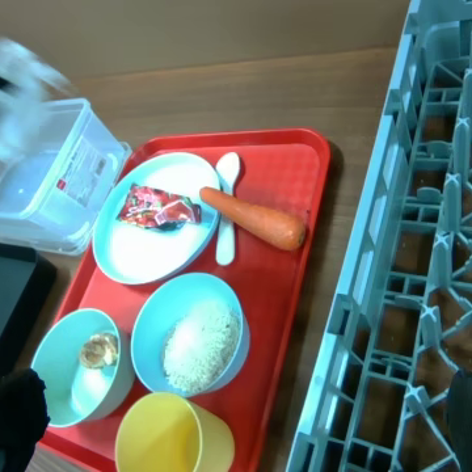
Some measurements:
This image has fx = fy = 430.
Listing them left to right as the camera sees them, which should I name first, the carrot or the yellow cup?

The yellow cup

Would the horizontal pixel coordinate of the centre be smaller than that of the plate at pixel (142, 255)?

No

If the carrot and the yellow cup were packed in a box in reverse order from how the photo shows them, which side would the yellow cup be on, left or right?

Right

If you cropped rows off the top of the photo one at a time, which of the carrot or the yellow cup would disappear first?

The carrot

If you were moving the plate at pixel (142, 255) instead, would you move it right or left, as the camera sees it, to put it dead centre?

Right

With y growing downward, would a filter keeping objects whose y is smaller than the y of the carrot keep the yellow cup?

No

